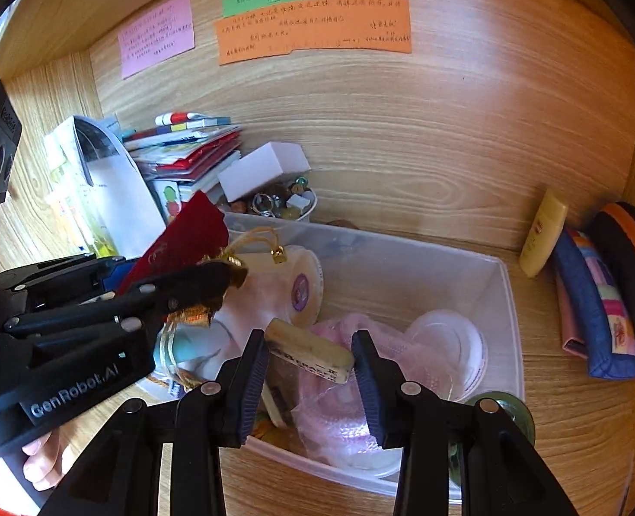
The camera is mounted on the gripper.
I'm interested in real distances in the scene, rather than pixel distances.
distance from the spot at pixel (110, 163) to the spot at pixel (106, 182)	3.9 centimeters
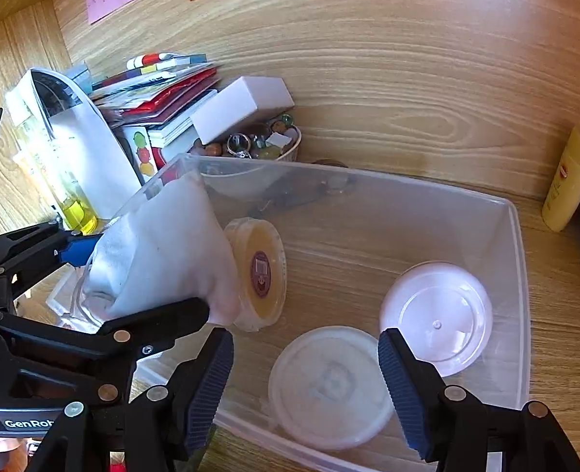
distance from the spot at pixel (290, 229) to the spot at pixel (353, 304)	8.6 centimeters
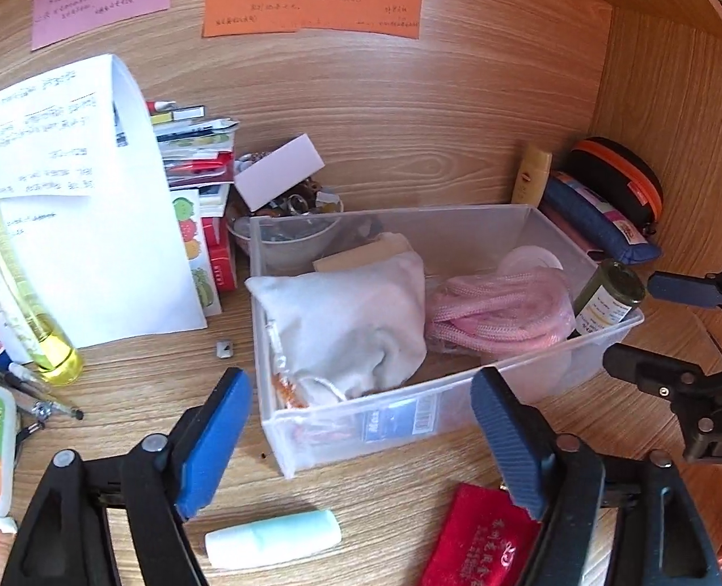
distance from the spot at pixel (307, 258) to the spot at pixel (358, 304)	10.5 centimeters
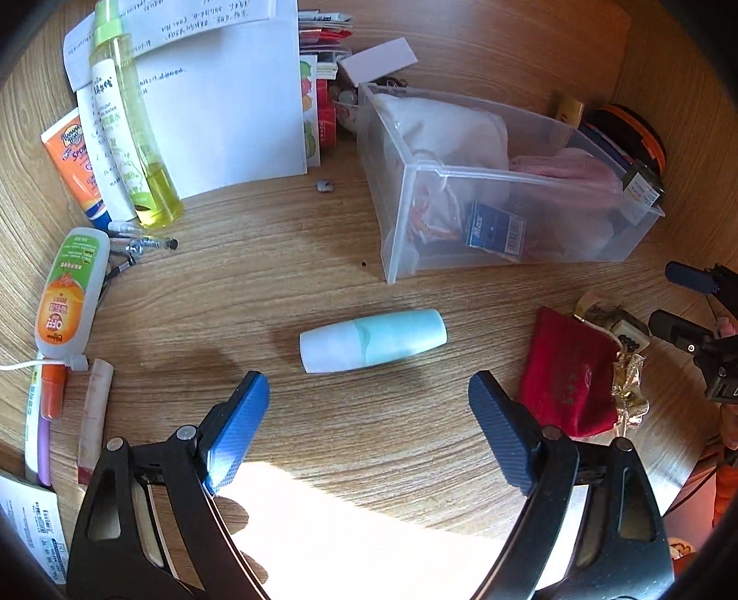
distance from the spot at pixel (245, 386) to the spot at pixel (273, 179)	19.8 centimeters
